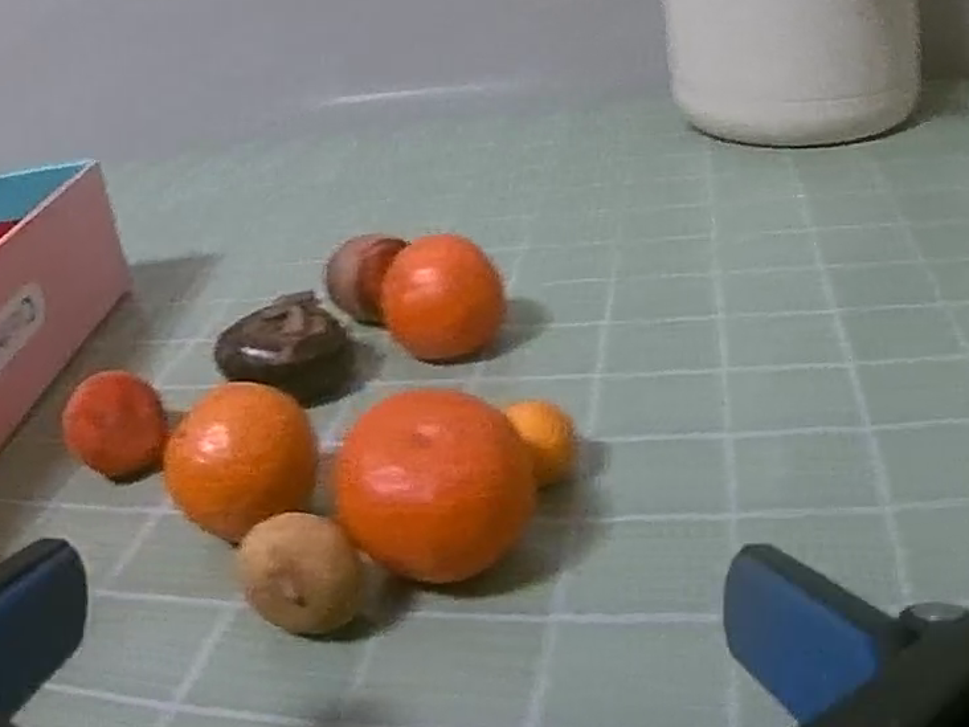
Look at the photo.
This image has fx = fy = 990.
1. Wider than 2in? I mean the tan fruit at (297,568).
No
